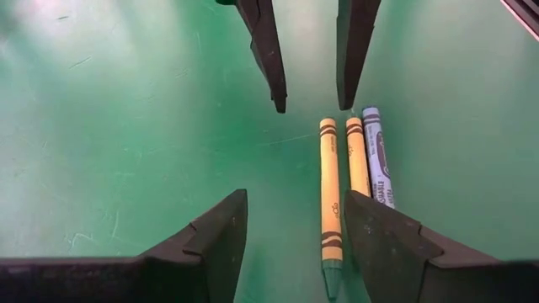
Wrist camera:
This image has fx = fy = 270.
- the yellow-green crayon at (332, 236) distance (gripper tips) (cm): 2
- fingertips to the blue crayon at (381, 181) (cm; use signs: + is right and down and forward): (4, 0, 2)
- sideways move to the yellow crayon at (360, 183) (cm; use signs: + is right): 3
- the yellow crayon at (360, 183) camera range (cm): 13
